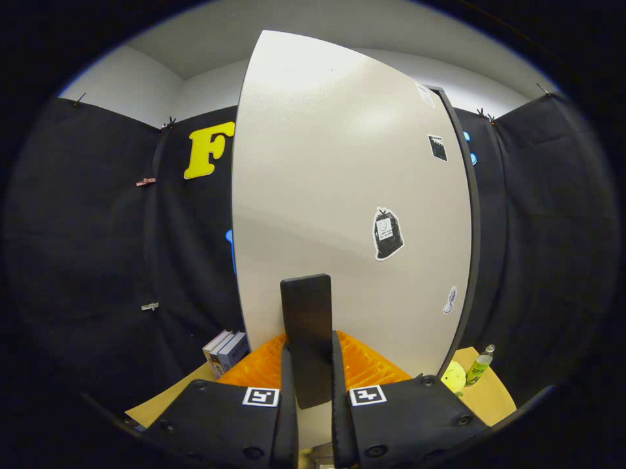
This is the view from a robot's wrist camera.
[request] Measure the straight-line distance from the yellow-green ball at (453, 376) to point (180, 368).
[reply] The straight-line distance between the yellow-green ball at (453, 376) and point (180, 368) is 1.234 meters.
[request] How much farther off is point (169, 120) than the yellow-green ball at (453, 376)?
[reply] In this image, point (169, 120) is behind the yellow-green ball at (453, 376) by roughly 0.468 meters.
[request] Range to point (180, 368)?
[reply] The photo places point (180, 368) at a depth of 0.753 meters.
